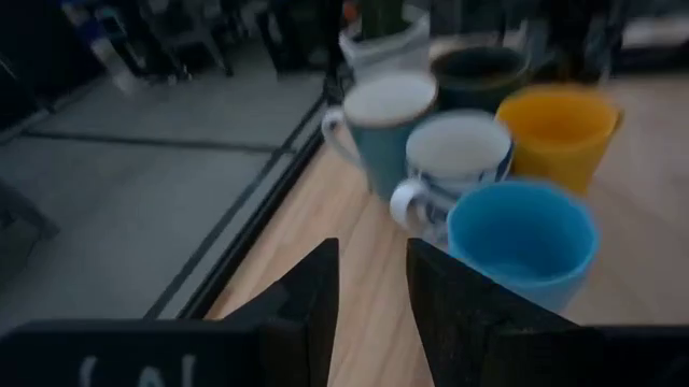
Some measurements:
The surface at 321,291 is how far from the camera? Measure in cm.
7.1
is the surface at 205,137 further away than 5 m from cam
no
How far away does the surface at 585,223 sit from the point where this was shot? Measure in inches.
8.4
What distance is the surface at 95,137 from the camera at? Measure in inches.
122.7
